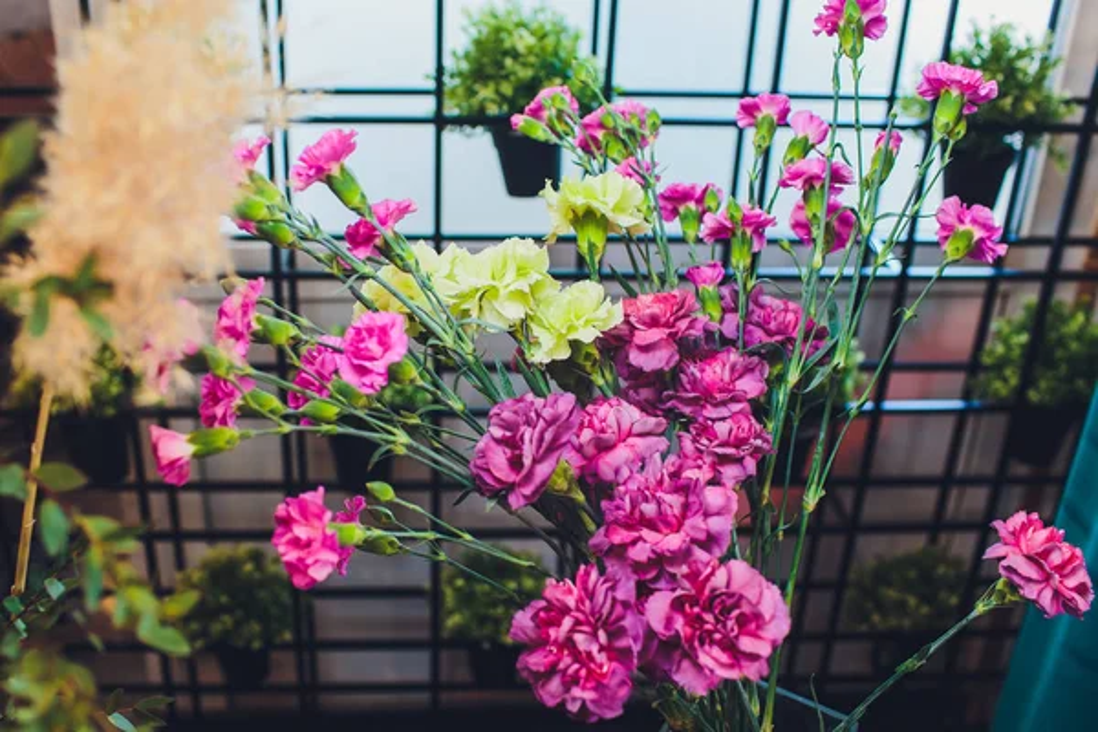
From where the picture was taken, the green foliage at (236, 601) is about 7.5 feet away.
A straight line from the potted plant at (1001, 112) to the black flower pot at (978, 172) would be 0.3 feet long.
Along the camera's viewing axis, the black flower pot at (978, 172) is 6.9 feet out.
Straight-line distance, the green foliage at (236, 601) to the spot at pixel (676, 46): 3.1 feet.
The segment joining the spot at pixel (471, 55) and the spot at pixel (96, 220) has a length of 3.4 feet.
Measured from the camera, the potted plant at (1001, 112) is 6.8 feet away.
